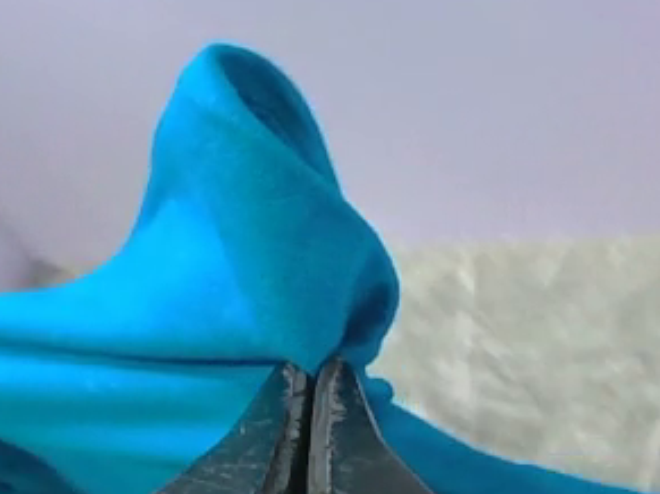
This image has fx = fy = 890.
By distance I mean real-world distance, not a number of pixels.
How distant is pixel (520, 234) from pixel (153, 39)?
Estimated: 37.4 centimeters.

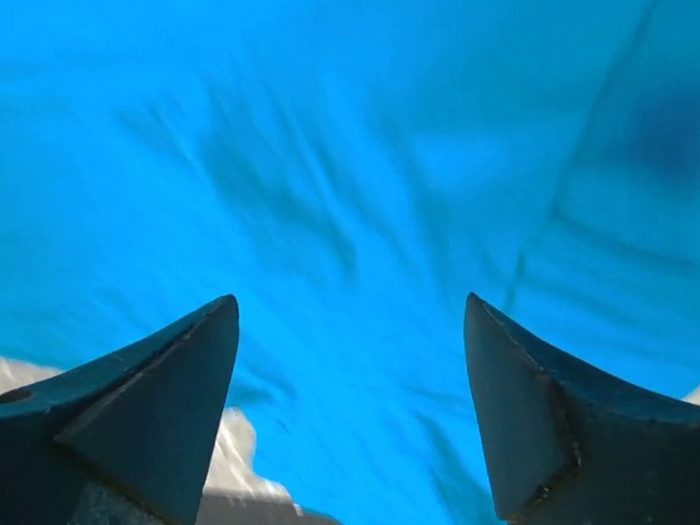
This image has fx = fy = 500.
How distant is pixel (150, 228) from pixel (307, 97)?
Estimated: 13.0 centimeters.

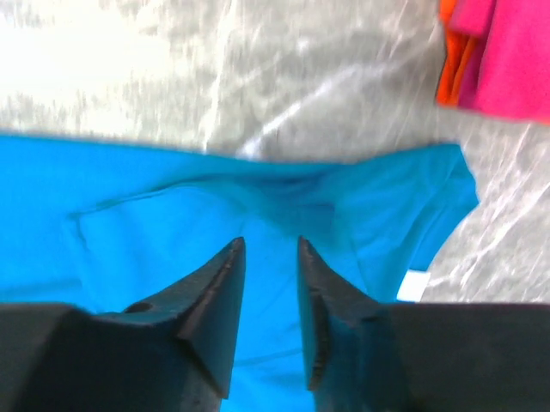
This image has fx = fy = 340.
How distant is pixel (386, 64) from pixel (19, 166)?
Estimated: 21.3 centimeters.

